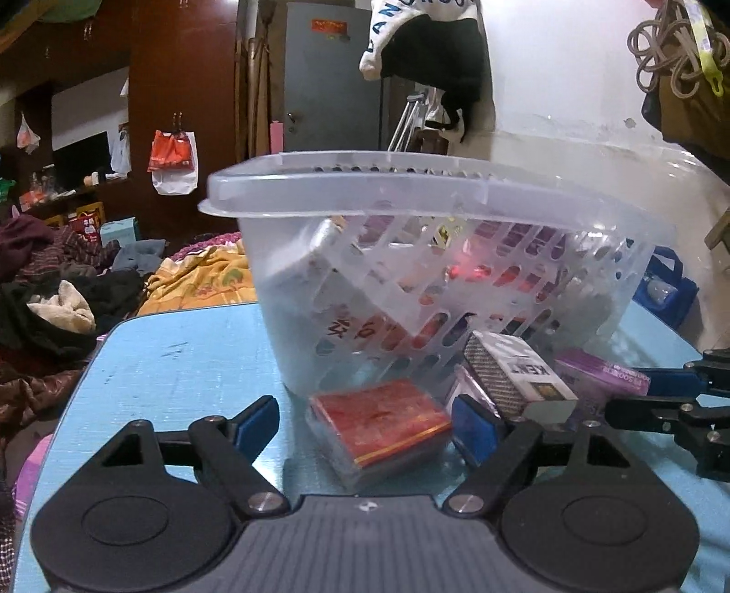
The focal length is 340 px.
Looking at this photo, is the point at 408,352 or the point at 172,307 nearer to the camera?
the point at 408,352

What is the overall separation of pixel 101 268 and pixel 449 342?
4.609ft

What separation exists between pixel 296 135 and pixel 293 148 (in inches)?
4.39

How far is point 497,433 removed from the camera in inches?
3.90

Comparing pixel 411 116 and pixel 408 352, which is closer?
pixel 408 352

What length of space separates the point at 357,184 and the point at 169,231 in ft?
8.040

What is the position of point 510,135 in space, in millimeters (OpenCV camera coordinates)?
(523, -677, 1007)

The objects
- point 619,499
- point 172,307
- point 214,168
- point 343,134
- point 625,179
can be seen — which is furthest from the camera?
point 343,134

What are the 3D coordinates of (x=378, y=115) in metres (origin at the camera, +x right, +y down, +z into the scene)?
(0.112, -1.653, 2.336)

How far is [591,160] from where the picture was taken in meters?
0.693

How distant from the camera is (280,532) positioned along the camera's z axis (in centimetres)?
4.8

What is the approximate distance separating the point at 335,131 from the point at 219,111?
0.920 m

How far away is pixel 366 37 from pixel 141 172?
6.363 ft

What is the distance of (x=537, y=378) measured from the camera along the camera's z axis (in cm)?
13.9

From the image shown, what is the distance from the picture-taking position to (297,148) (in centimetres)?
230.6

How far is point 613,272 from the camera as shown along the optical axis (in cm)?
16.2

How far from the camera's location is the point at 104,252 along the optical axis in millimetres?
1076

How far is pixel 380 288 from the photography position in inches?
6.05

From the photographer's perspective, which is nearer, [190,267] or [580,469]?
[580,469]

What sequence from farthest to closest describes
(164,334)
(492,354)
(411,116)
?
(411,116) > (164,334) > (492,354)

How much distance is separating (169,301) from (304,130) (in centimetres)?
195.8

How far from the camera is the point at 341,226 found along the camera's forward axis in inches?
5.22

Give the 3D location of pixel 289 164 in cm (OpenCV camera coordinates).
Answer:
(-6.3, -13.5, 26.0)
